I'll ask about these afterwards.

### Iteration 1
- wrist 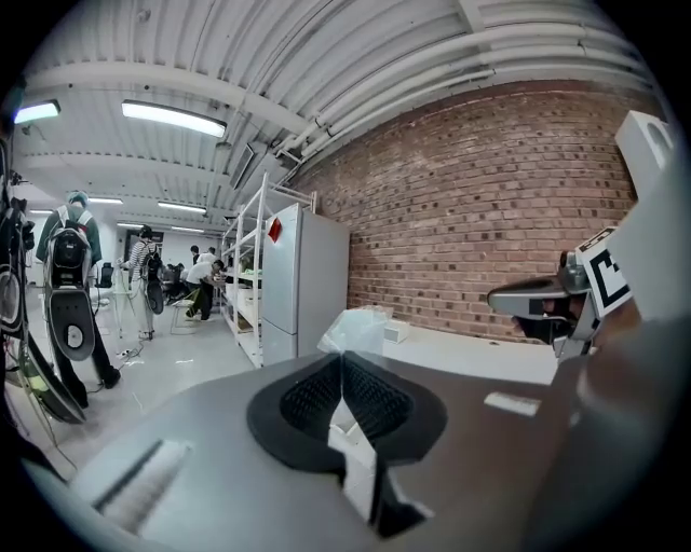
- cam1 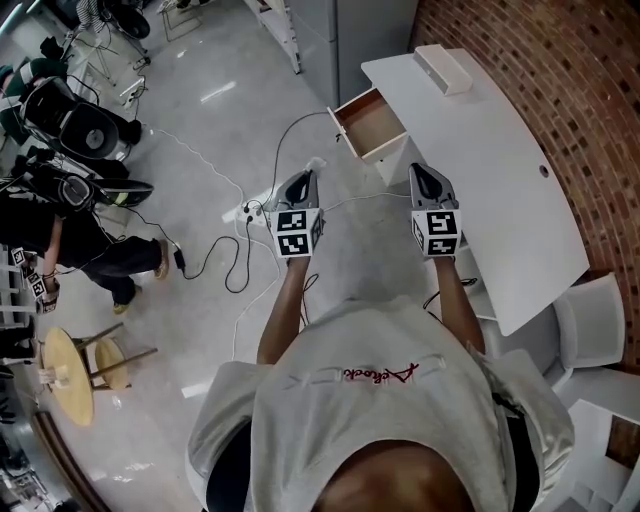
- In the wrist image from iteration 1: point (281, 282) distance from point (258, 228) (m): 0.60
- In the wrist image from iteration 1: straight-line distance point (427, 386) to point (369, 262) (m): 1.29

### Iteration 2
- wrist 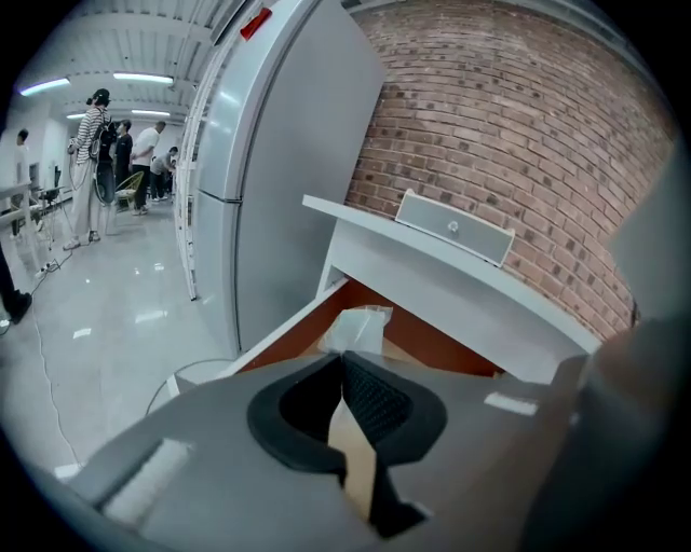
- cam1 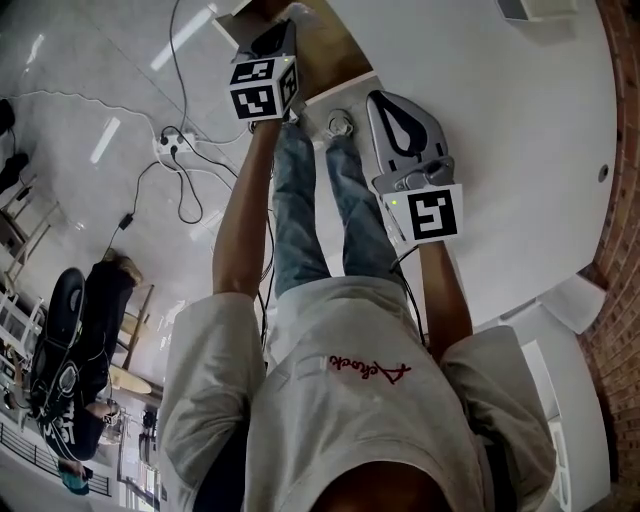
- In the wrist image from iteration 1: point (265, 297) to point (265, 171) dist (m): 2.02
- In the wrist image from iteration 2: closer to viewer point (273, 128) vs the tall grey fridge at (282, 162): point (273, 128)
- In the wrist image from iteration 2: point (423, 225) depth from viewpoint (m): 0.32
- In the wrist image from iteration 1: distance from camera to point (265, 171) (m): 2.10
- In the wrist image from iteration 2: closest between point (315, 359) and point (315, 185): point (315, 359)
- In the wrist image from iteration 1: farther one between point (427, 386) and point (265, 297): point (265, 297)
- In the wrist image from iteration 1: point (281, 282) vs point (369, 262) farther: point (369, 262)
